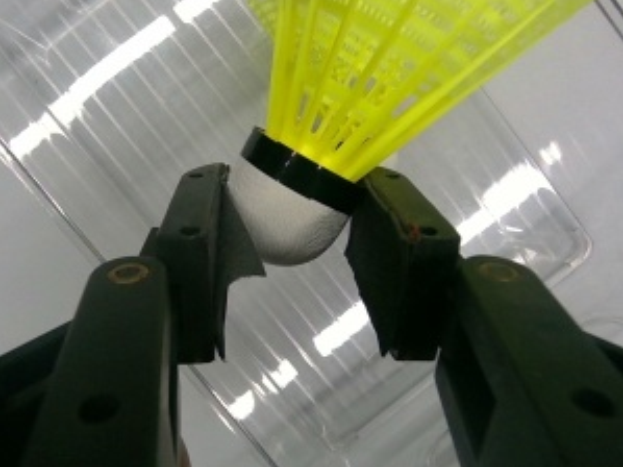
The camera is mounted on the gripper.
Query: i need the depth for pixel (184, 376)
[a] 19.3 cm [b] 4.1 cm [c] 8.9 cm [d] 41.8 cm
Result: a
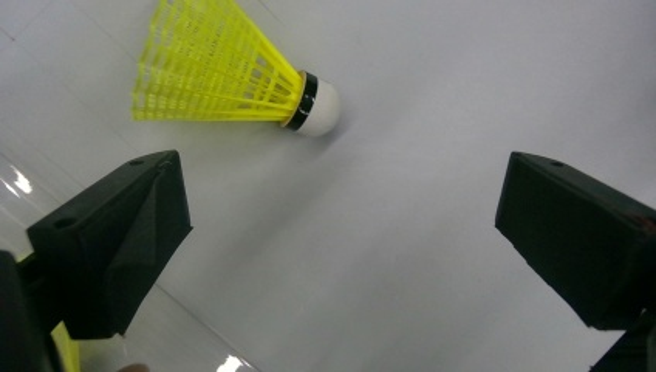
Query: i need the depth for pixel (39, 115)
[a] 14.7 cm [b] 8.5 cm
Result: a
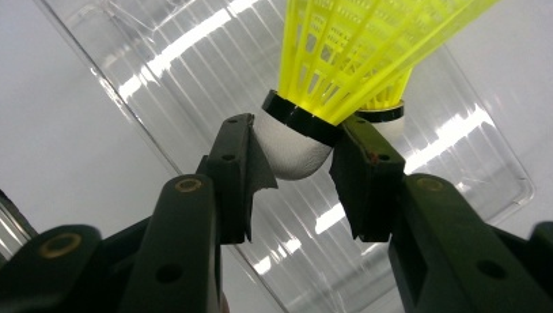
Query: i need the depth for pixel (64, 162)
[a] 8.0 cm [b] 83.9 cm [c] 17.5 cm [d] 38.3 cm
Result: c
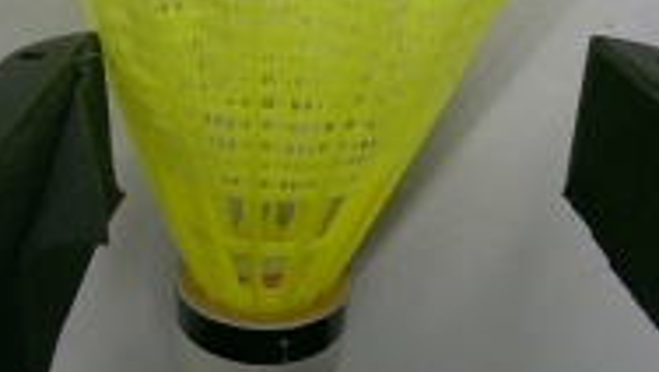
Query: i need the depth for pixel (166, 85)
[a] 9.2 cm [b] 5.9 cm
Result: a
